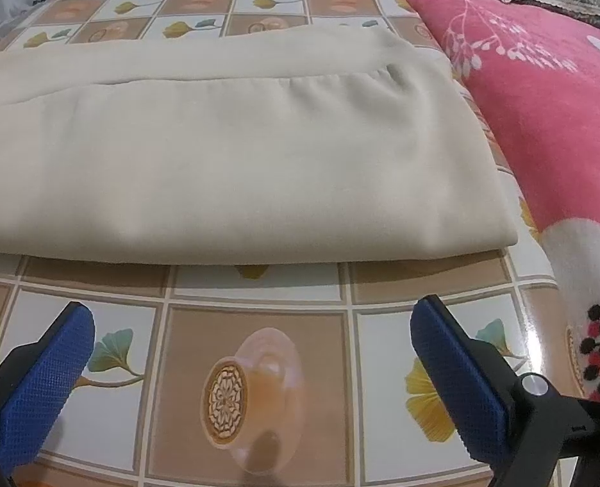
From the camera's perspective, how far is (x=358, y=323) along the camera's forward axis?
0.206 meters

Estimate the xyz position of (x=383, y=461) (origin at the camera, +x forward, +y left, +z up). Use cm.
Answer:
(16.5, -4.2, -10.4)

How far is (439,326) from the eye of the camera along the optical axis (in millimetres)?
96

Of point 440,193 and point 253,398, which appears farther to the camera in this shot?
point 440,193

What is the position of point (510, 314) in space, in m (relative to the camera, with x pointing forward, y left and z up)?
(0.196, -0.118, -0.042)

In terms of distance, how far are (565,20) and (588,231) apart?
0.586 meters

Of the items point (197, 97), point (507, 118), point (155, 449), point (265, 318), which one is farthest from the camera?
point (507, 118)

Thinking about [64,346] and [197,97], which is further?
[197,97]

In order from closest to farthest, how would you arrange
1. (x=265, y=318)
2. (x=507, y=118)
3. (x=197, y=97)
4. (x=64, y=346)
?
(x=64, y=346), (x=265, y=318), (x=197, y=97), (x=507, y=118)

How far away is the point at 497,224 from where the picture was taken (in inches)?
8.28

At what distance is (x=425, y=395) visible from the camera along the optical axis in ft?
0.605

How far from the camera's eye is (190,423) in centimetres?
16.9

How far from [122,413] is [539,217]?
11.51 inches

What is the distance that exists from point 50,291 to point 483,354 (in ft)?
0.719

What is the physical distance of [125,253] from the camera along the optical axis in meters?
0.192

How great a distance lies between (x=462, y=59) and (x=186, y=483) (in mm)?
438

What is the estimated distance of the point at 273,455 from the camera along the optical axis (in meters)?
0.165

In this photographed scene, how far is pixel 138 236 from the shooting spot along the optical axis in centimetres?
19.0

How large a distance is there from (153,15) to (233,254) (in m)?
0.403

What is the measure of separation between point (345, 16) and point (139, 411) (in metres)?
0.474

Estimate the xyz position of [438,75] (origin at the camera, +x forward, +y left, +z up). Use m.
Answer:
(0.273, -0.110, 0.125)

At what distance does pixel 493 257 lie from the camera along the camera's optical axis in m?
0.218

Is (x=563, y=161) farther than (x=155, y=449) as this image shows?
Yes
